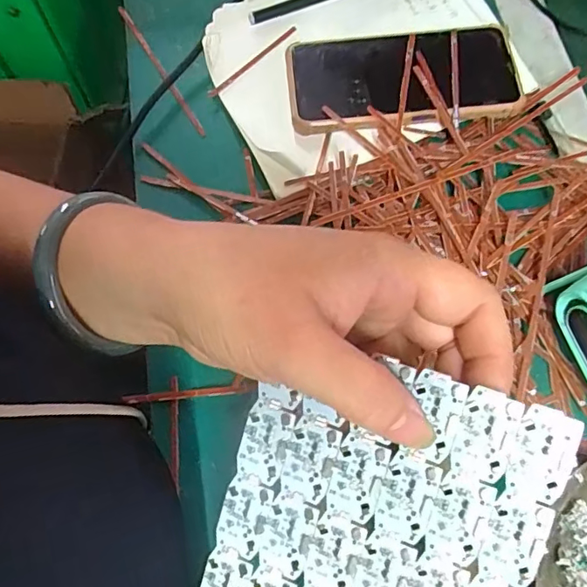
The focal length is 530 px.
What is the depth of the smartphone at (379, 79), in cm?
37.3
